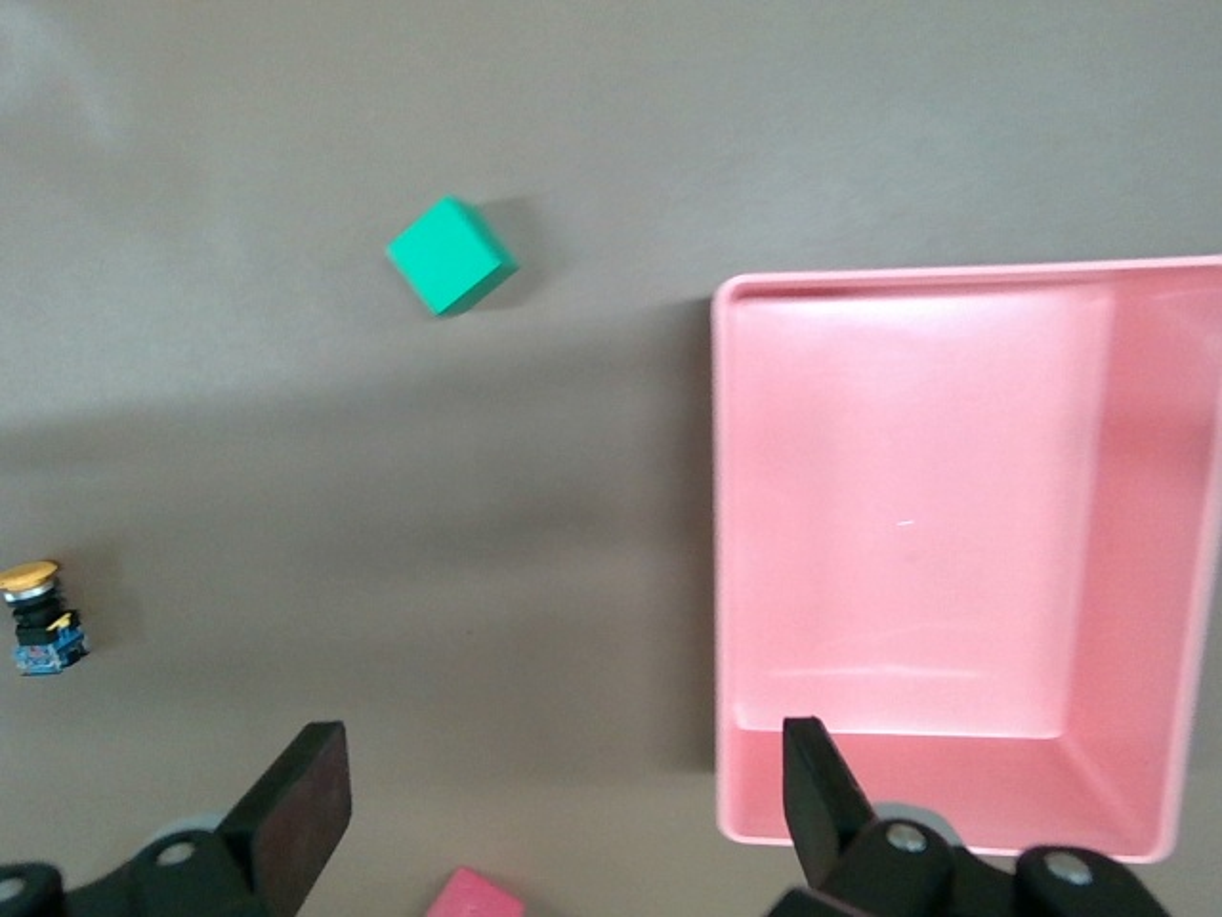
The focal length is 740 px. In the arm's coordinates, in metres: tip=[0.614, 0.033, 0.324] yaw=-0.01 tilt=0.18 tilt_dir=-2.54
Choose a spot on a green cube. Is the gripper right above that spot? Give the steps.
Green cube: pixel (447, 253)
Spot straight below the gripper: (666, 445)
Gap right in the picture ≈ -0.121 m
Gap up in the picture ≈ 0.119 m
Picture right, in the arm's axes = (cos(yaw), sin(yaw)) = (cos(-0.01), sin(-0.01)) = (1.000, -0.010)
Picture up, in the arm's axes = (-sin(yaw), cos(yaw)) = (0.010, 1.000)
Move = gap right * picture right + gap up * picture up = -0.121 * (1.000, -0.010) + 0.119 * (0.010, 1.000) = (-0.120, 0.120) m
Goal = tip + move = (0.614, 0.033) + (-0.120, 0.120) = (0.494, 0.153) m
Distance to move = sqrt((-0.120)^2 + 0.120^2) = 0.170 m
Lined up (within 0.02 m)? 0.170 >= 0.02, so no
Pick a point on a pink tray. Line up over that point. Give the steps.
Pink tray: pixel (969, 453)
Spot straight below the gripper: (666, 445)
Gap right in the picture ≈ 0.187 m
Gap up in the picture ≈ -0.002 m
Picture right, in the arm's axes = (cos(yaw), sin(yaw)) = (cos(-0.01), sin(-0.01)) = (1.000, -0.010)
Picture up, in the arm's axes = (-sin(yaw), cos(yaw)) = (0.010, 1.000)
Move = gap right * picture right + gap up * picture up = 0.187 * (1.000, -0.010) + (-0.002) * (0.010, 1.000) = (0.187, -0.004) m
Goal = tip + move = (0.614, 0.033) + (0.187, -0.004) = (0.801, 0.029) m
Distance to move = sqrt(0.187^2 + (-0.004)^2) = 0.187 m
Lined up already (within 0.02 m)? 0.187 >= 0.02, so no
